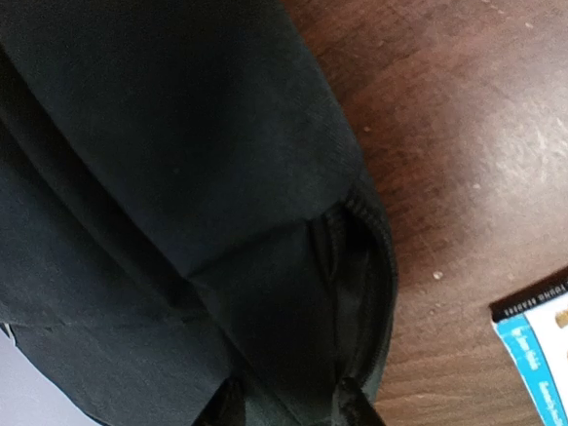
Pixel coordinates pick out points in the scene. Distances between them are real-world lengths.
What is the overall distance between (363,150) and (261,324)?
0.166ft

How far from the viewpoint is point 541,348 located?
8.7cm

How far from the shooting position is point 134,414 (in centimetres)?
16.9

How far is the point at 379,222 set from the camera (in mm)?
65

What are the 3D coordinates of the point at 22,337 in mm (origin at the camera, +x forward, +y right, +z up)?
(188, -205, -96)

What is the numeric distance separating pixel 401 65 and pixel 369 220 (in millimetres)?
38

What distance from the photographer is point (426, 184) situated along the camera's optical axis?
81 millimetres

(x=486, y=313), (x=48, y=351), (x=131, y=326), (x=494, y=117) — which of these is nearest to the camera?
(x=494, y=117)

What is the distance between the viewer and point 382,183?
0.281 feet

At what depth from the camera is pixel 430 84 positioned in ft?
0.22

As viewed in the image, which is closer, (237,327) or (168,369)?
(237,327)

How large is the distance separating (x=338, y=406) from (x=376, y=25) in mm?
97

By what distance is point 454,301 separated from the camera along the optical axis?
9.7cm

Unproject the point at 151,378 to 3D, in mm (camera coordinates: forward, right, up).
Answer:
(136, -64, -80)

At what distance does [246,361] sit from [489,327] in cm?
8.5

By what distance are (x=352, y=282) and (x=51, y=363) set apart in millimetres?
244

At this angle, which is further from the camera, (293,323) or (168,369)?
(168,369)

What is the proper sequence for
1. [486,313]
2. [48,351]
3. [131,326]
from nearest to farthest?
[486,313], [131,326], [48,351]

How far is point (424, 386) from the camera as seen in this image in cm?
12.7

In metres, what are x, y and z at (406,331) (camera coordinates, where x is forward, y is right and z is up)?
(0.112, 0.046, -0.044)

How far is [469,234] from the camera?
8.3cm

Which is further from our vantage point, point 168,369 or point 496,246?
point 168,369
